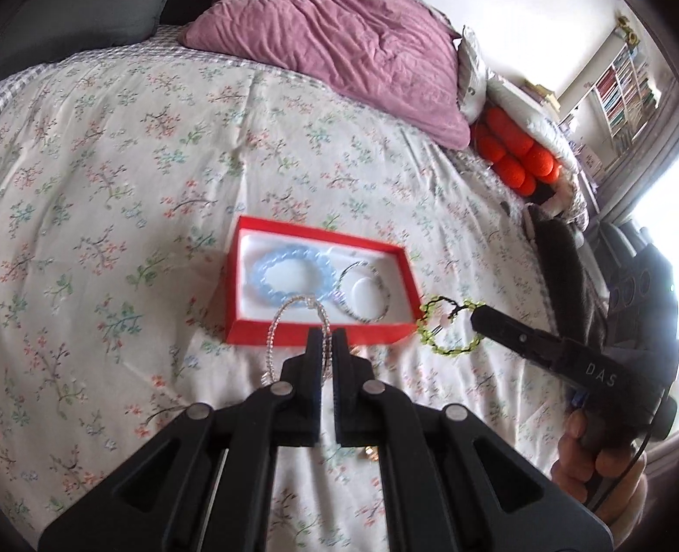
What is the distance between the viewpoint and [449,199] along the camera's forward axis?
48.0cm

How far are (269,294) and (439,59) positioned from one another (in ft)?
2.732

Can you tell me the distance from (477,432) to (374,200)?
363mm

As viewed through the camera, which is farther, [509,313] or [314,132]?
[509,313]

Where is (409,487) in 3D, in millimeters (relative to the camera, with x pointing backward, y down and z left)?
(-43, 45, -16)

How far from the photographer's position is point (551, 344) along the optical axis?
0.110 metres

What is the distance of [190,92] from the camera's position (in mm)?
272

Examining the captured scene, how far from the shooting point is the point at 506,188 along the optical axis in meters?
0.778

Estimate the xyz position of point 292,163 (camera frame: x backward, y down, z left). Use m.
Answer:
(-0.329, -0.148, 0.061)

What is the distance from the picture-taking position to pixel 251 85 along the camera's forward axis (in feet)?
1.077

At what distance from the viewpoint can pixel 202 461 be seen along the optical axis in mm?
50

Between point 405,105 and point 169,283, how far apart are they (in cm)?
65.7

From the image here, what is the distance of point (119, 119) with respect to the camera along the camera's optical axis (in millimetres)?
219

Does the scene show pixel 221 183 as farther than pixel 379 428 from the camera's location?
Yes

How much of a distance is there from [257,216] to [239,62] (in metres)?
0.356

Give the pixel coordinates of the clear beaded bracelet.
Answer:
[293, 330]

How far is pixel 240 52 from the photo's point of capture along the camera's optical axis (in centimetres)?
38.5

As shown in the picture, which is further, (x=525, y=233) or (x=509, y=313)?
(x=525, y=233)
